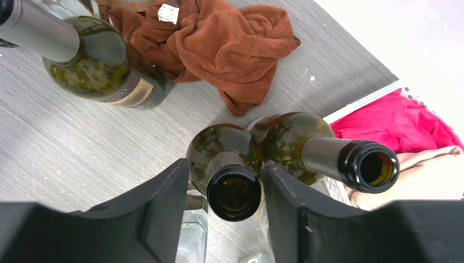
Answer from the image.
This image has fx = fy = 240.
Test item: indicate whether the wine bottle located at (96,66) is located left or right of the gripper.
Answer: Left
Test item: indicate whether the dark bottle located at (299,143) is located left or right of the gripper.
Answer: Right
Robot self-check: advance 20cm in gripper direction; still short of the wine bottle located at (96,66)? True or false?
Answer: False
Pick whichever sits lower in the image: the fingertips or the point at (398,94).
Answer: The fingertips
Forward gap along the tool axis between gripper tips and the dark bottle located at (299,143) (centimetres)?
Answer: 4cm
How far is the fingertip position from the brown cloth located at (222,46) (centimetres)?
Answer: 25cm
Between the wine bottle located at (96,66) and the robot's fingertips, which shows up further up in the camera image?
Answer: The wine bottle located at (96,66)
